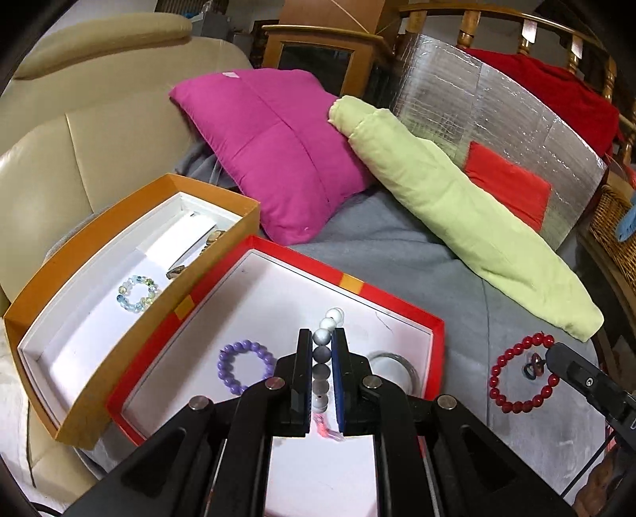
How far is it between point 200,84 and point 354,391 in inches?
19.10

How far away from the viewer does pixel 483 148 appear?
27.38 inches

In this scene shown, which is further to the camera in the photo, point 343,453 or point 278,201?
point 278,201

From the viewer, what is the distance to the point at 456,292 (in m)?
0.361

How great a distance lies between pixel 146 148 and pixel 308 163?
29.4 centimetres

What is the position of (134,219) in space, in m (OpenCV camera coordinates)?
(-0.278, -0.081, 0.288)

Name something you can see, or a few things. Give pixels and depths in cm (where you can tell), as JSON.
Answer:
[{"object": "purple bead bracelet", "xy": [245, 368]}, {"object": "magenta pillow", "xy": [278, 151], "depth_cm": 33.0}, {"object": "beige sofa", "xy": [60, 151]}, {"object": "green bolster", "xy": [457, 210], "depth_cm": 37.4}, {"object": "red-rimmed tray", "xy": [398, 314], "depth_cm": 28.1}, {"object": "pale blue-green bracelet", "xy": [137, 294]}]

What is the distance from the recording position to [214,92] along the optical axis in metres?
0.300

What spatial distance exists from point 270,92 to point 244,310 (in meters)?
0.375

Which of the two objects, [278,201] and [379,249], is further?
[379,249]

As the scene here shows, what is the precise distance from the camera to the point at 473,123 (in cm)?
67.4

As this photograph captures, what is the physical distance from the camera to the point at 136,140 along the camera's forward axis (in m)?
0.288

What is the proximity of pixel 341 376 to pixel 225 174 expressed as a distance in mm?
417

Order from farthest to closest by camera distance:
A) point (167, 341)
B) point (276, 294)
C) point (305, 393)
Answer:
1. point (276, 294)
2. point (167, 341)
3. point (305, 393)

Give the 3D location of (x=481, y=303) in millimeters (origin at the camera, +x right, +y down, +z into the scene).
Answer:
(290, 54, 358)

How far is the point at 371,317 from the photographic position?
279 millimetres

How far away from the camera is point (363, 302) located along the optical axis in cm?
28.9

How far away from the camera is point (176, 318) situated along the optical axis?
212 millimetres
